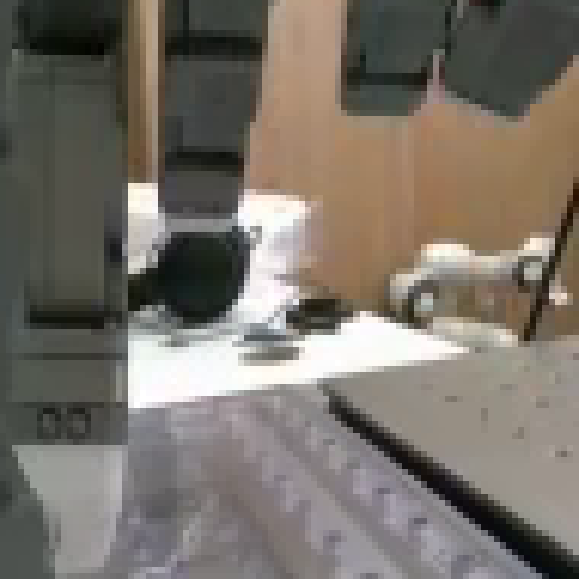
Question: Estimate the camera's range to the spot at column 332, row 161. (Unit: meters)
Answer: 2.73 meters

Question: Estimate the camera's range to the spot at column 307, row 45. (Unit: meters)
Answer: 2.68 meters

Question: Estimate the camera's range to the spot at column 271, row 185. (Unit: meters)
Answer: 2.66 meters

Question: Estimate the camera's range to the spot at column 387, row 246. (Unit: meters)
Answer: 2.83 meters

Question: Estimate the camera's range to the spot at column 289, row 149. (Unit: meters)
Answer: 2.67 meters

Question: Estimate the camera's range to the spot at column 198, row 478. (Unit: meters)
Answer: 0.28 meters

Question: How far from the camera would you say the spot at column 283, row 289 is? (Unit: meters)
Answer: 1.15 meters

Question: How far do you reckon the spot at column 332, row 161 is from the spot at column 307, row 45? (Unit: meters)
Answer: 0.28 meters

